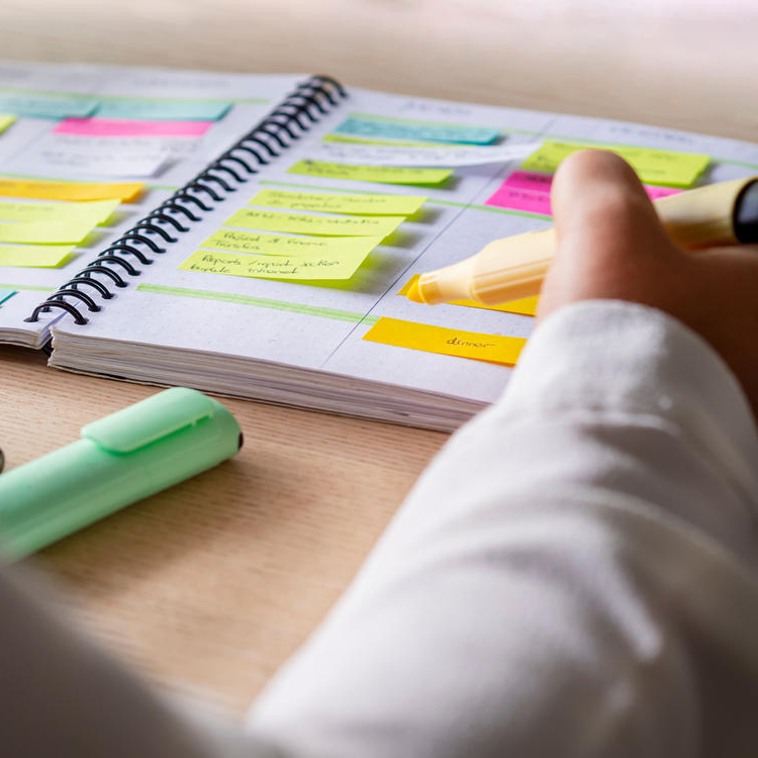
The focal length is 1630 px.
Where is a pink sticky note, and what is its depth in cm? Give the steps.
Location: (128, 126)
Edges: (58, 126), (207, 128)
Size in the image = √((207 − 58)² + (128 − 126)²) = 149 px
Actual size ≈ 6.1 cm
Depth = focal length × actual size / size in the image = 1630 × 6.1 / 149 = 66.7 cm
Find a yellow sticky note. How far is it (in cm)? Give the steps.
Location: (636, 158)
Edges: (523, 162), (704, 168)
Size in the image = √((704 − 523)² + (168 − 162)²) = 181 px
Actual size ≈ 6.7 cm
Depth = focal length × actual size / size in the image = 1630 × 6.7 / 181 = 60.3 cm
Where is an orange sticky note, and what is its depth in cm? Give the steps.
Location: (447, 341)
Edges: (368, 330), (519, 351)
Size in the image = √((519 − 368)² + (351 − 330)²) = 152 px
Actual size ≈ 4.6 cm
Depth = focal length × actual size / size in the image = 1630 × 4.6 / 152 = 49.3 cm
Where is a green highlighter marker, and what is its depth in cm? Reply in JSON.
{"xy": [98, 472], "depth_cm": 44.0}
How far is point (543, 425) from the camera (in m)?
0.370
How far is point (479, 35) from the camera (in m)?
0.772
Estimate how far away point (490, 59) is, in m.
0.738
